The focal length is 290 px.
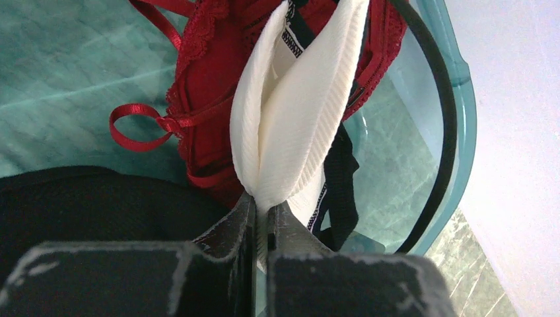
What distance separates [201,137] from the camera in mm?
160

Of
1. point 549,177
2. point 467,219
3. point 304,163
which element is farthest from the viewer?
point 467,219

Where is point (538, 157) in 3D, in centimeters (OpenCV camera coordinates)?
(22.5, -0.2, 24.4)

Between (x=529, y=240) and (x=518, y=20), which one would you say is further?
(x=529, y=240)

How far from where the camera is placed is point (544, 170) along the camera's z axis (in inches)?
9.82

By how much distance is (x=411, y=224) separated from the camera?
31.6 centimetres

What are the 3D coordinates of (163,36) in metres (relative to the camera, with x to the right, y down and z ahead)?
(-0.073, -0.078, 0.179)

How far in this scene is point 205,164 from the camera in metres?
0.165

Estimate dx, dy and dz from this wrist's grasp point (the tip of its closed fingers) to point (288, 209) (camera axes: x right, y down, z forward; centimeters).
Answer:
(1.0, 0.2, -3.9)

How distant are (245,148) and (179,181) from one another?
0.094m

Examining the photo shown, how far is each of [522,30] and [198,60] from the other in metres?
0.210

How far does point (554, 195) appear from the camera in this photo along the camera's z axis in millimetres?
261

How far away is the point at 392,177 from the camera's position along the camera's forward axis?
0.965 feet

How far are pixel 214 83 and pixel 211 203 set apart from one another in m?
0.066

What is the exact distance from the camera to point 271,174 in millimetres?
115

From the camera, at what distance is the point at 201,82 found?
0.154 metres

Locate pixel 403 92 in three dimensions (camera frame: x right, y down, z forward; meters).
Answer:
(0.125, -0.069, 0.286)

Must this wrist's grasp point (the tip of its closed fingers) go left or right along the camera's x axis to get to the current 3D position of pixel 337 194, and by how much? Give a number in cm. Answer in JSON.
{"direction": "right", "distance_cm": 4.1}

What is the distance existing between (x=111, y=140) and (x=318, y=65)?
0.135 m

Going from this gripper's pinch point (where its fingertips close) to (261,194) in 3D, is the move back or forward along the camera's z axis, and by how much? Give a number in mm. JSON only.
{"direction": "back", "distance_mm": 32}

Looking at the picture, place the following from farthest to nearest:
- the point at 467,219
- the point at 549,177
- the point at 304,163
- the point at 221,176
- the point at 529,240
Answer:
the point at 467,219 > the point at 529,240 > the point at 549,177 > the point at 221,176 > the point at 304,163

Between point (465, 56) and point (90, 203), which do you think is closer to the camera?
point (90, 203)

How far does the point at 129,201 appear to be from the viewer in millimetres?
139

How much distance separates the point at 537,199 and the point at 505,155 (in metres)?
0.060

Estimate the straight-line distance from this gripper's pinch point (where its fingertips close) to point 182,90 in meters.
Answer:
0.072

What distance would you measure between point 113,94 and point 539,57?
0.279 meters

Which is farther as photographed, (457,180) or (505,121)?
(505,121)
